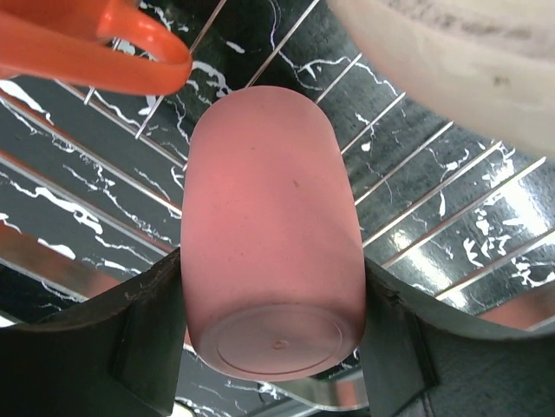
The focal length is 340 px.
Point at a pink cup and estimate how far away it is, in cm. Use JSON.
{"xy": [272, 258], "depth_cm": 9.4}
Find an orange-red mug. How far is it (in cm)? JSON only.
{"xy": [50, 38], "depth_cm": 8.2}
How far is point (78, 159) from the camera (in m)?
0.22
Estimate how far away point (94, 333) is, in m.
0.06
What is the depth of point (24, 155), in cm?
22.1
